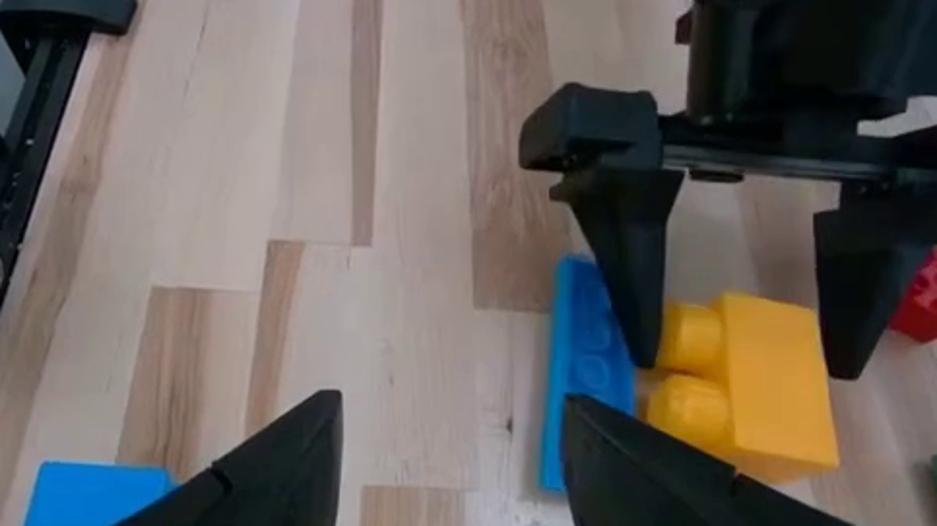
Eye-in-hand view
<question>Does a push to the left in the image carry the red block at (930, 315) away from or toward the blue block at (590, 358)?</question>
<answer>toward</answer>
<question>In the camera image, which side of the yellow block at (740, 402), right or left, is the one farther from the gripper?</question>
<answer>right</answer>
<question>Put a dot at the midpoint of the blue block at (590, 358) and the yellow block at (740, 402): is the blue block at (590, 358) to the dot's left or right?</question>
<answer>left</answer>
